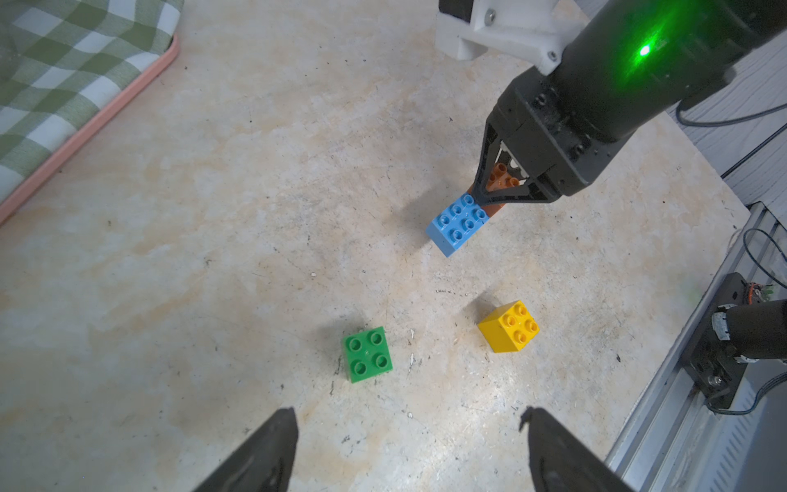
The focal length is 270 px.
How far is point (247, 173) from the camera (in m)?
0.257
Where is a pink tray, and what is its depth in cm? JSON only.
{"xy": [91, 125], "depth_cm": 22.0}
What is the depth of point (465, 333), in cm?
26.9
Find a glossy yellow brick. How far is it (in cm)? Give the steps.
Pixel: (509, 329)
Opposite edges: (488, 342), (529, 314)
Apparent size = sqrt((529 - 488)^2 + (342 - 314)^2) = 50 px
Physical size ≈ 4.5 cm
Depth = focal length * physical size / apparent size = 270 * 4.5 / 50 = 24.3 cm
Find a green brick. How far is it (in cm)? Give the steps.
Pixel: (367, 354)
Opposite edges: (346, 360), (388, 349)
Apparent size = sqrt((388 - 346)^2 + (360 - 349)^2) = 43 px
Physical size ≈ 3.1 cm
Depth = focal length * physical size / apparent size = 270 * 3.1 / 43 = 19.5 cm
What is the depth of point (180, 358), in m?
0.202
